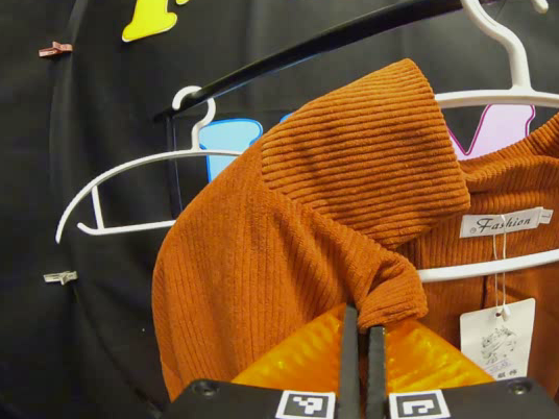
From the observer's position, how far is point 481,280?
6.33 inches

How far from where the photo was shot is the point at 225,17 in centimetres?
69.4

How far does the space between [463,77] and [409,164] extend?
0.65 meters

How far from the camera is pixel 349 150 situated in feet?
0.42

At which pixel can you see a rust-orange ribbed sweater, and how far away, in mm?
(312, 219), 137 mm

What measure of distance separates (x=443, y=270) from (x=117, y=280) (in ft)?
3.07

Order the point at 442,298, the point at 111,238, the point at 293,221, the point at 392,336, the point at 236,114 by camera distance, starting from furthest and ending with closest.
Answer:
the point at 111,238, the point at 236,114, the point at 442,298, the point at 293,221, the point at 392,336

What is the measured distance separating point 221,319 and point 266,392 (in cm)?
7.0

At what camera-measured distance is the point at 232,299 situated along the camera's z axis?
142 millimetres

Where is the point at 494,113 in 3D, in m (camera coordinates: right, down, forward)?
(0.441, -0.217, 0.556)

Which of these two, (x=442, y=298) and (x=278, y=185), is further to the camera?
(x=442, y=298)

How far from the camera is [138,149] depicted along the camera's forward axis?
801 mm

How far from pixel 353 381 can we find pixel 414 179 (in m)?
0.09

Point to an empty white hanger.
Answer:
[134, 187]

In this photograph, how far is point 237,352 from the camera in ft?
0.45

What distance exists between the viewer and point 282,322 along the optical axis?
0.14 m

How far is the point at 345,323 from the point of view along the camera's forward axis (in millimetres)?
123

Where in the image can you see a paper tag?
(496, 338)

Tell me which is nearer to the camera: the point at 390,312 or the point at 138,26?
the point at 390,312

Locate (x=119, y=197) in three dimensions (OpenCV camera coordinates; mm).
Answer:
(-437, -16, 833)
